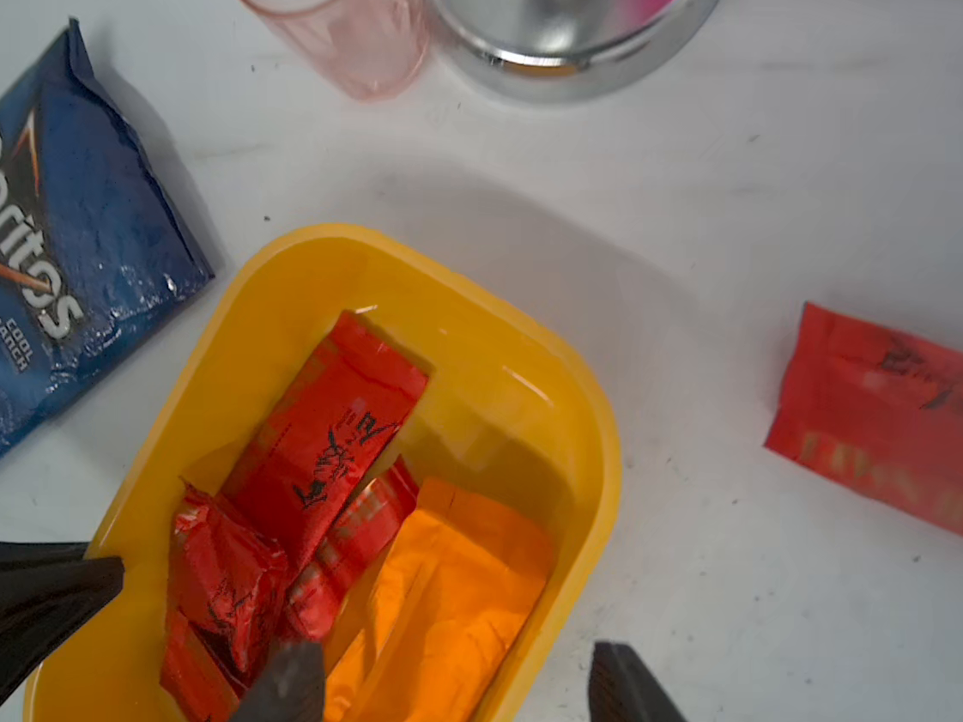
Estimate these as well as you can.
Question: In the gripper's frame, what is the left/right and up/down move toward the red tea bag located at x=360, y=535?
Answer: 4.5 centimetres to the left, 9.1 centimetres down

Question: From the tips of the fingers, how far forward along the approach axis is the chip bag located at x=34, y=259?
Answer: about 23.2 centimetres

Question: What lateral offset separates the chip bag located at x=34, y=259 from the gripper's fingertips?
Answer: 23.1 centimetres to the left

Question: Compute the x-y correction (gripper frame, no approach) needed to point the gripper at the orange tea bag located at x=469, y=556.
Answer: 0.2 centimetres to the right, 7.2 centimetres down

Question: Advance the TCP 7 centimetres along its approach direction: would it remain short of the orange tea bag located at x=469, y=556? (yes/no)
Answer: yes

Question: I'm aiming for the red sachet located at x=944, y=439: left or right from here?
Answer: right

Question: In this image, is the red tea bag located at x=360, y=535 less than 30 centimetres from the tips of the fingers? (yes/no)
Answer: yes

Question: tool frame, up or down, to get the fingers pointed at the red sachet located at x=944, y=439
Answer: down

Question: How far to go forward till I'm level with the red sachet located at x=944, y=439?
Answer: about 10.9 centimetres

